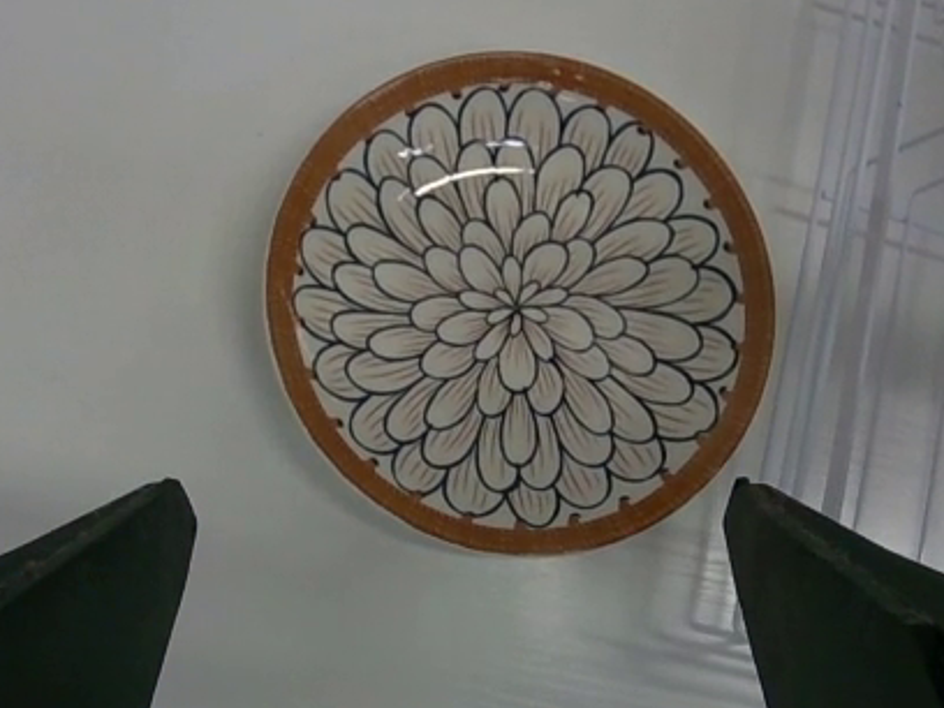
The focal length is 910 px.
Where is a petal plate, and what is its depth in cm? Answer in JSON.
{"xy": [521, 306], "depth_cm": 38.5}
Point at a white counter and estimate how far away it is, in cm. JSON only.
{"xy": [24, 179], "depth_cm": 37.1}
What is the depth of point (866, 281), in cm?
41.8
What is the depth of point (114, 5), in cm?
38.9
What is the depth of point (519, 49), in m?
0.412
